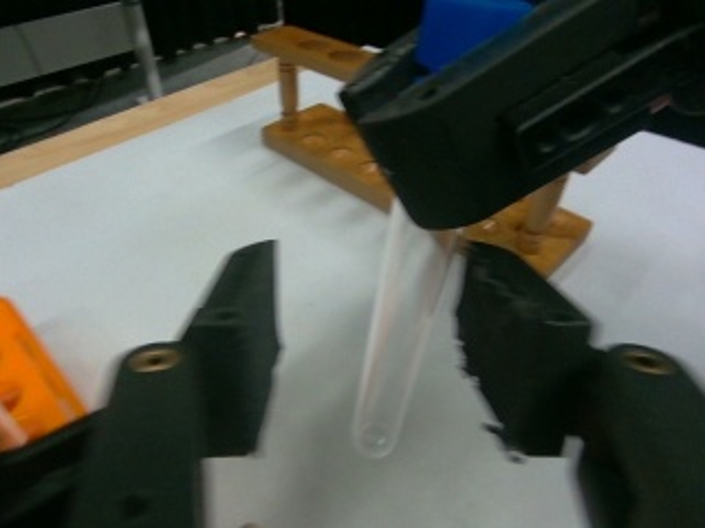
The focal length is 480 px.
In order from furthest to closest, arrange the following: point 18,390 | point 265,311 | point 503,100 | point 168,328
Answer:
1. point 168,328
2. point 18,390
3. point 265,311
4. point 503,100

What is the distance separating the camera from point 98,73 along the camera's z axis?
195.6 centimetres

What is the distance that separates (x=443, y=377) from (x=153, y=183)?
24.9cm

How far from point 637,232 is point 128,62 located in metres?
2.24

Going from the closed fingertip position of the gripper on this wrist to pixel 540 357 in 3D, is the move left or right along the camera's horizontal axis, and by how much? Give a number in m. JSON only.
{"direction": "right", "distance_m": 0.026}

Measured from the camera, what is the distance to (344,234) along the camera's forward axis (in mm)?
307

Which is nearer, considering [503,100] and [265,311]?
[503,100]

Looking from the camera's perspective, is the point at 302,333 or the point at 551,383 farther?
the point at 302,333

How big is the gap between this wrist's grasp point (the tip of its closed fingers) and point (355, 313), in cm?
14.6

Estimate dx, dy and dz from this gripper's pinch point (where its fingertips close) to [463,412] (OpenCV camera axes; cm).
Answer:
(4.6, 5.9, 10.3)

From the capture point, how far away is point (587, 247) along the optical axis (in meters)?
0.30

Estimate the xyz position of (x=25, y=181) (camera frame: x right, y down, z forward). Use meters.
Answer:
(-0.245, -0.062, 0.343)

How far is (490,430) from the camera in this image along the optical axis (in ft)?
0.68

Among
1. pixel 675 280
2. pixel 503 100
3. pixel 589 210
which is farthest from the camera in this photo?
pixel 589 210

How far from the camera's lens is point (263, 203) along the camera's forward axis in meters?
0.33

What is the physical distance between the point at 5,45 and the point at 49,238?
146.8 centimetres

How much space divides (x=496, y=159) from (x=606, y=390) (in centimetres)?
3.7

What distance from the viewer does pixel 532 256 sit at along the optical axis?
274mm

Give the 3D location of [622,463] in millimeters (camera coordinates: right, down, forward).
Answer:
(34, 25, 62)

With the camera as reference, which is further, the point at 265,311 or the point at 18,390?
the point at 18,390

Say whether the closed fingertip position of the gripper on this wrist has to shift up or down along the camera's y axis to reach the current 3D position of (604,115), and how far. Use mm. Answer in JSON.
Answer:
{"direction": "up", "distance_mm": 30}

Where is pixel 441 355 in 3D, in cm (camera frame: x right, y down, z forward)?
(4.4, 4.5, 24.0)

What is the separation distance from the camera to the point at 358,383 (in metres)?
0.23

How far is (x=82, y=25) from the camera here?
1.46 metres

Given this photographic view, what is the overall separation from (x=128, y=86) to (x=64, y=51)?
1.542ft

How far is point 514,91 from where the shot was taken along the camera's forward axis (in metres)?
0.07

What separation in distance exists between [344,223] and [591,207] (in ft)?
0.55
